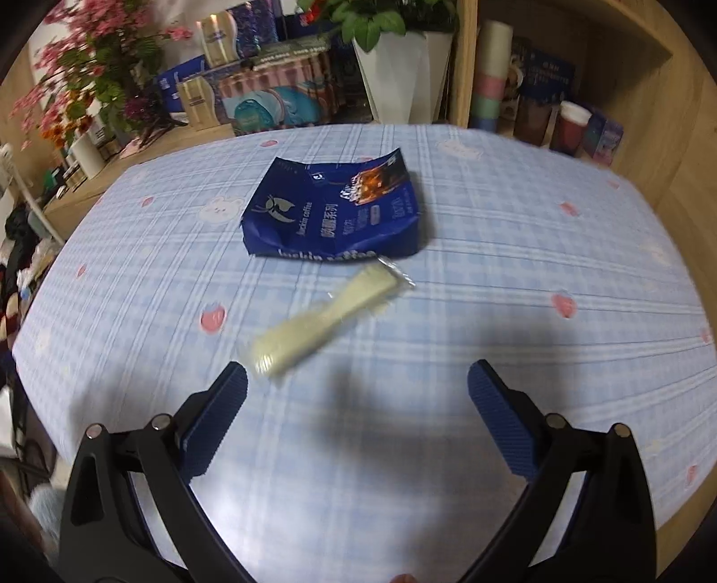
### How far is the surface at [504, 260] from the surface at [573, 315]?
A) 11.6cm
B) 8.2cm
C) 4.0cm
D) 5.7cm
B)

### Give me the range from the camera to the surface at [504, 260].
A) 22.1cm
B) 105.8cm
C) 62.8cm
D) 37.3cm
A)

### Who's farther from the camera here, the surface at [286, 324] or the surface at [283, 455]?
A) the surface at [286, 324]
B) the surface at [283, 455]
A)

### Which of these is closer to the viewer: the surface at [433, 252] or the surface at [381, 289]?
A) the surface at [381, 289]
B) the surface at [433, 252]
A)

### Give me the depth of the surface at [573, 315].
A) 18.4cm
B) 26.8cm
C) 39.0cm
A)

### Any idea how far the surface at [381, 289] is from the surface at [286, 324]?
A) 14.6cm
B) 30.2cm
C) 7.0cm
C)

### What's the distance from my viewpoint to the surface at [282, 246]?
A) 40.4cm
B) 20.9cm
B)

